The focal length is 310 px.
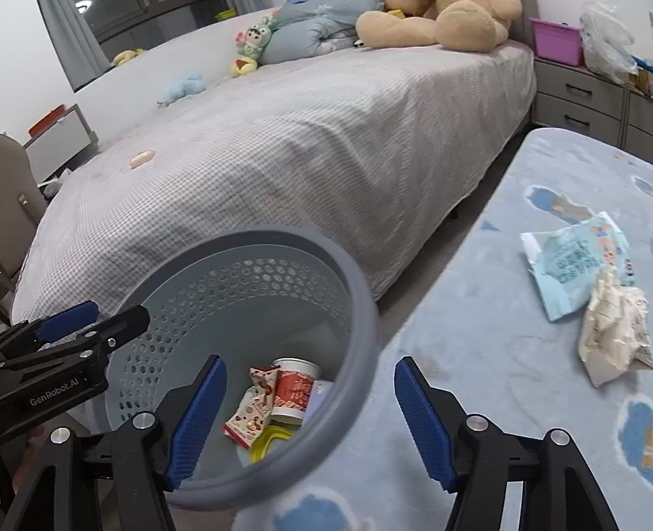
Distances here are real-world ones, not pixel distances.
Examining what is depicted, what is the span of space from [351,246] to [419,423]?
18.95 inches

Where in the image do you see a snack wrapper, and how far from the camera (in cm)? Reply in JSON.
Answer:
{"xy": [253, 410], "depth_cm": 38.3}

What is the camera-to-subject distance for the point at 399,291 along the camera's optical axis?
771 mm

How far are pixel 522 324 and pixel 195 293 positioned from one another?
328 millimetres

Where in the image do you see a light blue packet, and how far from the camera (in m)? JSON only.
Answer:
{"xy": [572, 262], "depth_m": 0.171}

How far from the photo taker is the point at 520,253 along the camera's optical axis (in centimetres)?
22.2

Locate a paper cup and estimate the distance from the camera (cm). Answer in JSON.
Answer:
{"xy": [293, 388], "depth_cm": 38.6}

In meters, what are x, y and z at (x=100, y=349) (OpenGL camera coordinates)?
(-0.110, -0.040, -0.117)

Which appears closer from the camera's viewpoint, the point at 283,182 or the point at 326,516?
the point at 326,516

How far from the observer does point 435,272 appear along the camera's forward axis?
0.788 metres

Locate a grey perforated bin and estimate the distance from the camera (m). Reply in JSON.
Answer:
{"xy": [361, 308], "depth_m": 0.202}

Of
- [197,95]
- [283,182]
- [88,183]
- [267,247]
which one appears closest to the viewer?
[267,247]

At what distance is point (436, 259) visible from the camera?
2.671 feet

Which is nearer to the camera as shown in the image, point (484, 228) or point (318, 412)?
point (318, 412)

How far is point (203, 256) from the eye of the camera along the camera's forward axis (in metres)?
0.321

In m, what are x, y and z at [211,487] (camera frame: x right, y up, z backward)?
(-0.062, -0.120, -0.126)

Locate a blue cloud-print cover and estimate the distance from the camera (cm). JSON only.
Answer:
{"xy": [486, 328], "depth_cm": 18.6}

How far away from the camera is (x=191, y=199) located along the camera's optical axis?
35.0 centimetres

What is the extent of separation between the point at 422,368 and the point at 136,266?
33.3 centimetres

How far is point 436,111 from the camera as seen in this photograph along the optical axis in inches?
22.89

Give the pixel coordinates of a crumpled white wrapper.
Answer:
[614,333]

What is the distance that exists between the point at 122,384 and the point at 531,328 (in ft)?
1.177

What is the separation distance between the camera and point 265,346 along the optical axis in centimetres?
40.8
